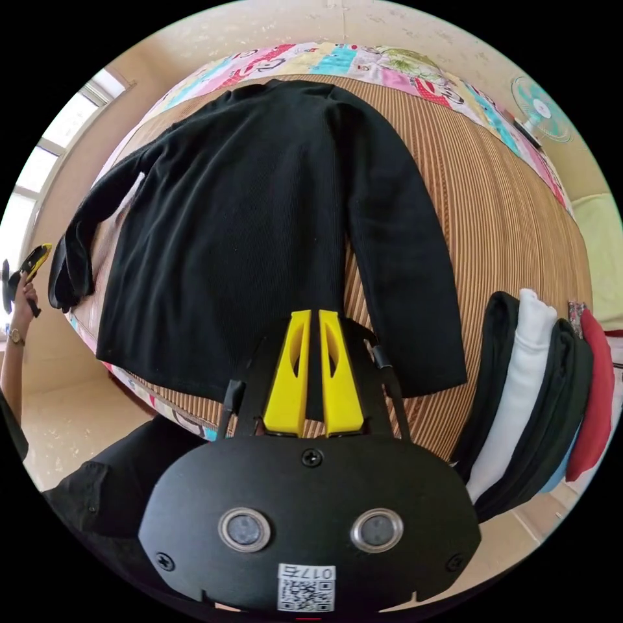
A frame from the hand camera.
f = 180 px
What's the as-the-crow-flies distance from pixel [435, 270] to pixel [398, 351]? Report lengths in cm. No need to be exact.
10 cm
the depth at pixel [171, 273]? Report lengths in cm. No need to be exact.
17 cm
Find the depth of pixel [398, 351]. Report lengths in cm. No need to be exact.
17 cm
